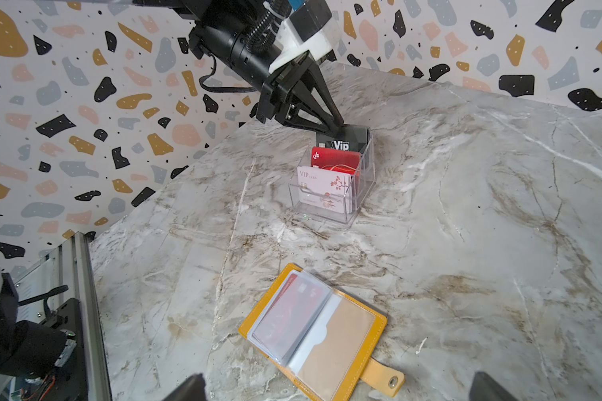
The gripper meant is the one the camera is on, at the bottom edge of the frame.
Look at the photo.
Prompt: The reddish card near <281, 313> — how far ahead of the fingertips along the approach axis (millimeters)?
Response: Something like 185 millimeters.

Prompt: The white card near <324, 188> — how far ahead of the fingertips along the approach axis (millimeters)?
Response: Something like 316 millimeters.

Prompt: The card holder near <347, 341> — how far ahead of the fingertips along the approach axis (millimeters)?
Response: Something like 144 millimeters.

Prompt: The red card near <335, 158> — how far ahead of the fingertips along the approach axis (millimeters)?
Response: Something like 331 millimeters.

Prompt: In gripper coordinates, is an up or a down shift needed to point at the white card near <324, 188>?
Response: You'd move down.

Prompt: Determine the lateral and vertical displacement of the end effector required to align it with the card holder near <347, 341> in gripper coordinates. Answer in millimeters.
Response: It's 12 millimeters right and 135 millimeters down.

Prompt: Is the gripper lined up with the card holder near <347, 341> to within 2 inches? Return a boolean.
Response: false

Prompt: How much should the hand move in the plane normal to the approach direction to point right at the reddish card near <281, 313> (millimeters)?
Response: It's 65 millimeters left and 135 millimeters down.

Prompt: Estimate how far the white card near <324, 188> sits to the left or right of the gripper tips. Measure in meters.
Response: Best guess: 0.017 meters left.

